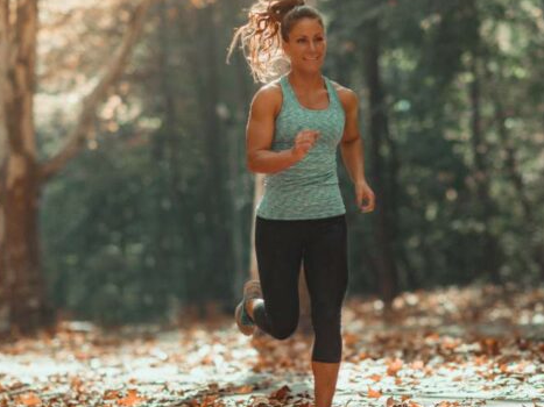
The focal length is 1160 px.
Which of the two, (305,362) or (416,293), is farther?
(416,293)

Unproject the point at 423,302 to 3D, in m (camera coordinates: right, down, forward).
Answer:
(3.40, 2.24, 25.99)

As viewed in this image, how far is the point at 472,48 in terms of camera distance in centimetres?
2520

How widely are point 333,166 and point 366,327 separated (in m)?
14.1

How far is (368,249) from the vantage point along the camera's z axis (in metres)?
32.4

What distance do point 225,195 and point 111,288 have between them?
20.4ft

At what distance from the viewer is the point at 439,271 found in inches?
1319

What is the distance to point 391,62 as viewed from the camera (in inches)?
1160

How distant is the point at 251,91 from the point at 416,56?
21.3 ft

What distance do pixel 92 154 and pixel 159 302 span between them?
20.5 ft

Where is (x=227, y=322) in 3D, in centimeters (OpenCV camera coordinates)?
(-96, 259, 2521)

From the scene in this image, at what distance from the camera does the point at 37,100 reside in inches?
1338

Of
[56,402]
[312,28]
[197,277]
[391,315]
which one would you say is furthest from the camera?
[197,277]

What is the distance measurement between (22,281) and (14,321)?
68cm

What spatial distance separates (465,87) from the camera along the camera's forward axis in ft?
102

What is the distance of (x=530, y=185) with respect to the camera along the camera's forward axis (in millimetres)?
29358

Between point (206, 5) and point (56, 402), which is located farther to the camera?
point (206, 5)

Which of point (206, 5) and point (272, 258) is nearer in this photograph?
point (272, 258)

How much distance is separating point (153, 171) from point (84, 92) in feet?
13.8

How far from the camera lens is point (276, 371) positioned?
35.9 feet

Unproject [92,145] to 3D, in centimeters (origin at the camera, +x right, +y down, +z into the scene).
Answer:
(-475, -153, 3076)

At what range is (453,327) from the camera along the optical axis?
1858cm

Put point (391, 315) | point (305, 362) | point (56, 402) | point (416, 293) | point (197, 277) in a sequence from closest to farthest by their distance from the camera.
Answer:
1. point (56, 402)
2. point (305, 362)
3. point (391, 315)
4. point (416, 293)
5. point (197, 277)
